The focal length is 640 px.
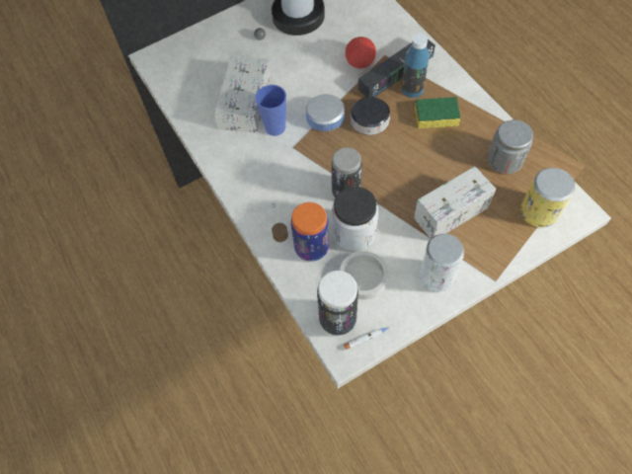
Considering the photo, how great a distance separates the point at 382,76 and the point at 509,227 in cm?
43.9

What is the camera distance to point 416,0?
2.45m

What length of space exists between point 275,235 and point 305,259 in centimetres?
7.8

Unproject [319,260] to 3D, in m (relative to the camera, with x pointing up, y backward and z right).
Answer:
(-0.046, -1.275, 0.007)

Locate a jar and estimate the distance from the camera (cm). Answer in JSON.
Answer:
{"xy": [338, 302], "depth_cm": 107.3}

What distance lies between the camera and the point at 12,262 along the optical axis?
1981 millimetres

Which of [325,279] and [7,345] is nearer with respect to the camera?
[325,279]

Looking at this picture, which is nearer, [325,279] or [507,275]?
[325,279]

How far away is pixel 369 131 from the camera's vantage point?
4.584 ft

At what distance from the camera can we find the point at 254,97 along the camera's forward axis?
55.14 inches

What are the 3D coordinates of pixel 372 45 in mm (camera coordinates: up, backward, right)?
(435, -1461, 129)

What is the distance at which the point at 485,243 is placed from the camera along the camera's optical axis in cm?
127.9

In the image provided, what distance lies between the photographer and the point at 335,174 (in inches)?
49.35

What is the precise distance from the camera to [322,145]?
55.25 inches

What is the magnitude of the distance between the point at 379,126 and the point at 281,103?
218mm

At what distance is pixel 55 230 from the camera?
2029mm

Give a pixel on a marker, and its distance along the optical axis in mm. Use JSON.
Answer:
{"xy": [364, 338], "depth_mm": 1185}

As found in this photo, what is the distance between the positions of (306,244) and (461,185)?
326mm

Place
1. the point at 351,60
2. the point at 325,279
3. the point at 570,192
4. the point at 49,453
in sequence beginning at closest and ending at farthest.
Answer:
the point at 325,279 < the point at 570,192 < the point at 351,60 < the point at 49,453
